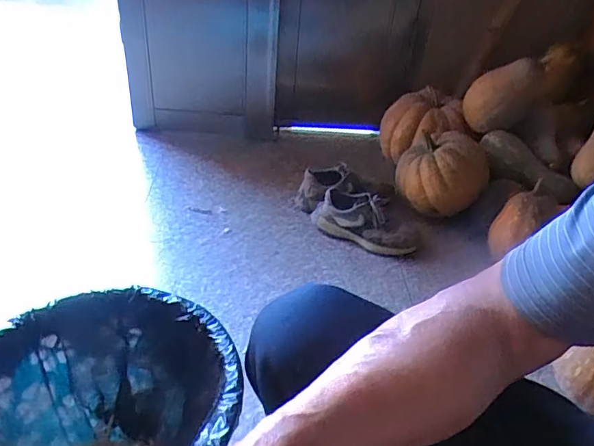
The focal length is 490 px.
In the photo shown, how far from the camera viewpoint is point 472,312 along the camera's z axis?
323mm

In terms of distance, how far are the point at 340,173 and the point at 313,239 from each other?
18.2 centimetres

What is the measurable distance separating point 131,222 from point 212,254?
14.63 inches

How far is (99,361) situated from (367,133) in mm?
1242

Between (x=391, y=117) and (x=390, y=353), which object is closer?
(x=390, y=353)

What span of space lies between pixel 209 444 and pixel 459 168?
2.984ft

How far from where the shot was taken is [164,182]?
129.0cm

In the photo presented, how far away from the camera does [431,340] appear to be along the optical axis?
313mm

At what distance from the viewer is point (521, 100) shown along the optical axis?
3.993 feet

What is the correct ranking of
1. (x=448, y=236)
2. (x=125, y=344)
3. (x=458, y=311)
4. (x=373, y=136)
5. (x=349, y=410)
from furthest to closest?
1. (x=373, y=136)
2. (x=448, y=236)
3. (x=125, y=344)
4. (x=458, y=311)
5. (x=349, y=410)

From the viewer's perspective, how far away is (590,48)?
1.208 meters

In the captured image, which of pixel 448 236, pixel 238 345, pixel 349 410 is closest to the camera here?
pixel 349 410

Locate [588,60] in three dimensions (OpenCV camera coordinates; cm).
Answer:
(74.0, -41.2, 121.8)

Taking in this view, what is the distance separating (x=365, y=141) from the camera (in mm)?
1654

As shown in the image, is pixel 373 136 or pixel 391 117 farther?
pixel 373 136

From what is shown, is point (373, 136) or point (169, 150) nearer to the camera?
point (169, 150)

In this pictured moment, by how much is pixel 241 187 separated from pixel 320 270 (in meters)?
0.369

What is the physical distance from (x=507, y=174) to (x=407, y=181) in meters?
0.264

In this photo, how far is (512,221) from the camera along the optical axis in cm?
102.6

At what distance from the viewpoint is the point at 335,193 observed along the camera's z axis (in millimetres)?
1160

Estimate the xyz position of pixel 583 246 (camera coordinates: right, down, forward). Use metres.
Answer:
(0.163, 0.013, 0.273)

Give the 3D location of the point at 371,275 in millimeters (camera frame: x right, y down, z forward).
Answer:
(163, 114, 1069)

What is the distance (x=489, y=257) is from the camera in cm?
111.3
